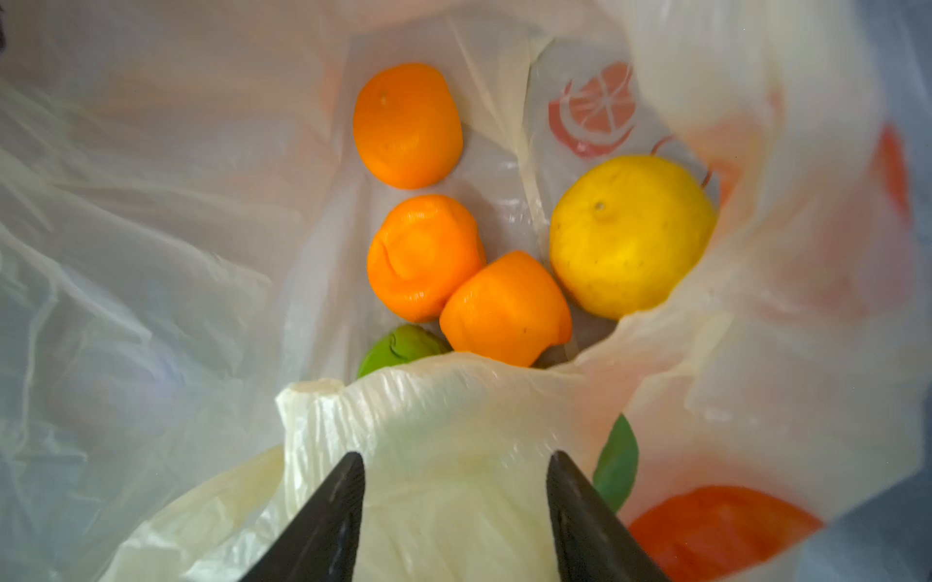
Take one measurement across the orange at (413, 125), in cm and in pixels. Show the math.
Physical size ≈ 6.6 cm
Edge pixels: (356, 144), (456, 111)
Size in the image = √((456 − 356)² + (144 − 111)²) = 105 px
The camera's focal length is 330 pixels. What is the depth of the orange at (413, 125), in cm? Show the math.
Depth = focal length × physical size ÷ size in the image = 330 × 6.6 ÷ 105 = 20.7 cm
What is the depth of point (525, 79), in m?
0.229
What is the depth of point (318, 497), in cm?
7.5
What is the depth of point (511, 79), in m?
0.233
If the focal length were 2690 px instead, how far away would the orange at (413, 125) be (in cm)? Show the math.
Depth = focal length × physical size ÷ size in the image = 2690 × 6.6 ÷ 105 = 169.1 cm
